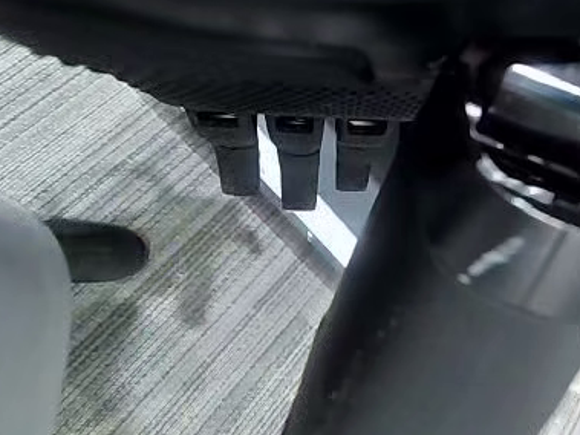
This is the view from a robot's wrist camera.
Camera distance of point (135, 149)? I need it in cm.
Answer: Approx. 61.4 centimeters.
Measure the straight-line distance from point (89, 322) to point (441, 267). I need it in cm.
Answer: Approx. 60.3 centimeters.
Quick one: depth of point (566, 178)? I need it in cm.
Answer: Approx. 5.6 centimeters.
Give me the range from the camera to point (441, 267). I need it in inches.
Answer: Approx. 2.4 inches.
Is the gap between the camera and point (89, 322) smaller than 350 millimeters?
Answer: Nope.
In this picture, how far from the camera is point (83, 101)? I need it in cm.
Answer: Approx. 59.6 centimeters.
